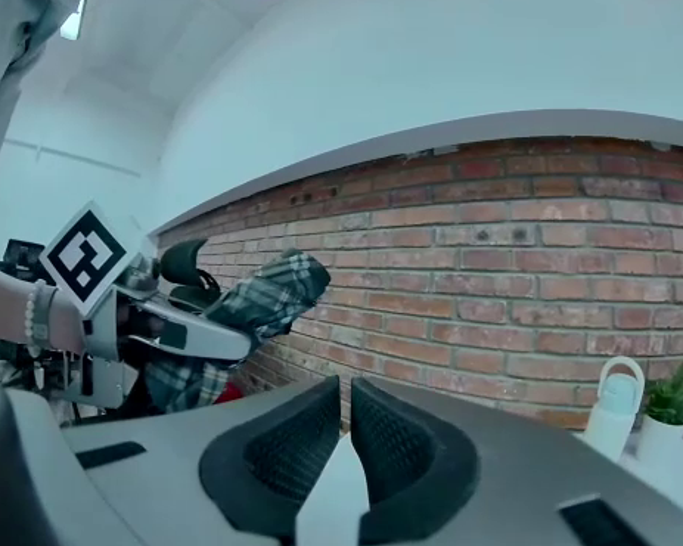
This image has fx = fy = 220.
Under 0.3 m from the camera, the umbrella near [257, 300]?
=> yes
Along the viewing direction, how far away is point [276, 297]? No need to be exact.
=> ~0.21 m
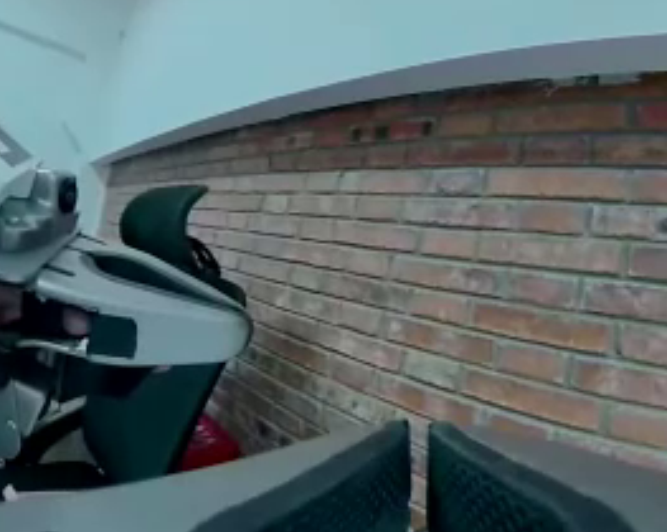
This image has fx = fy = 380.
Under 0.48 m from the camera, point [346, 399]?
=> no
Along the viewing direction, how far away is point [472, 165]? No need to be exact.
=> ~0.68 m
